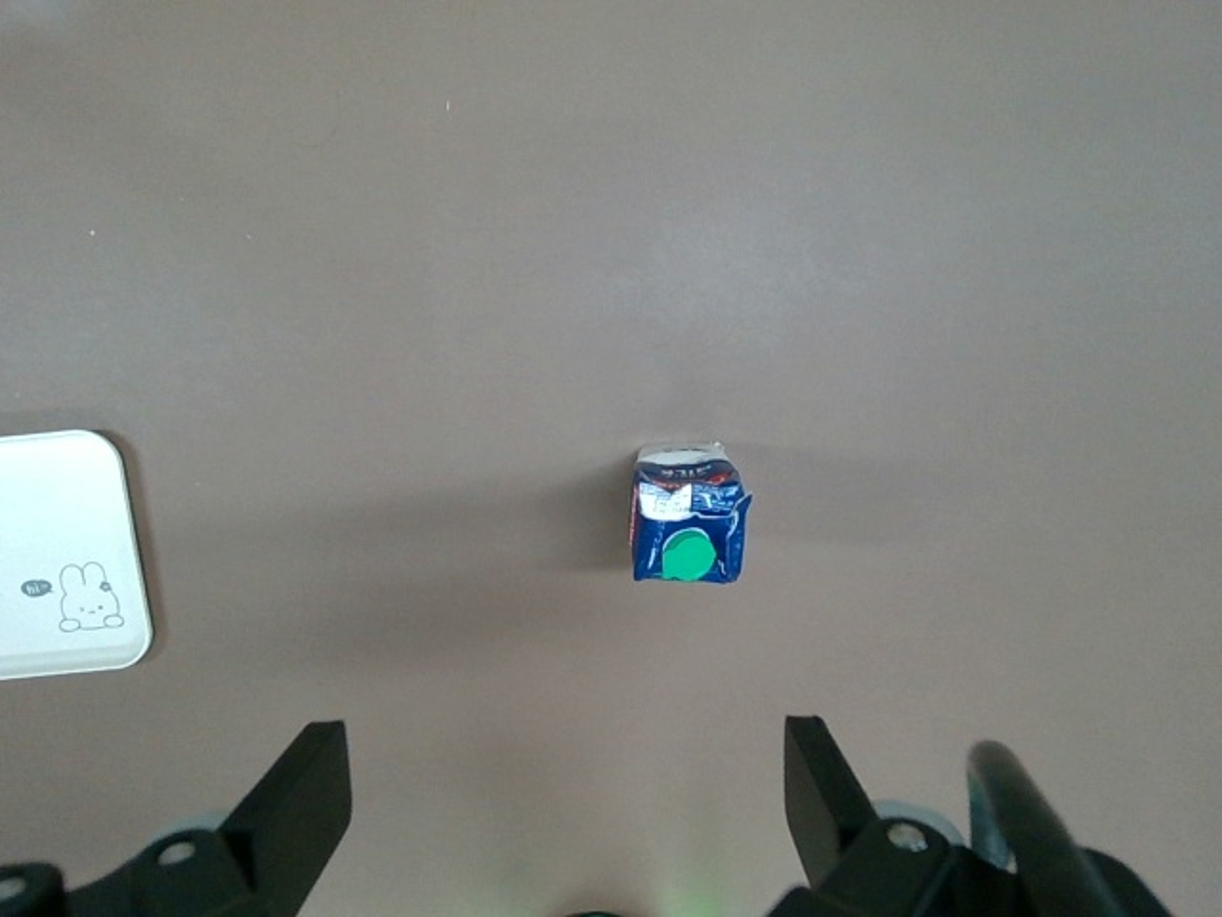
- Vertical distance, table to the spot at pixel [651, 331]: 0.000m
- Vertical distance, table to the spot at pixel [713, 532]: 0.199m
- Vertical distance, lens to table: 0.651m
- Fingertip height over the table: 0.496m
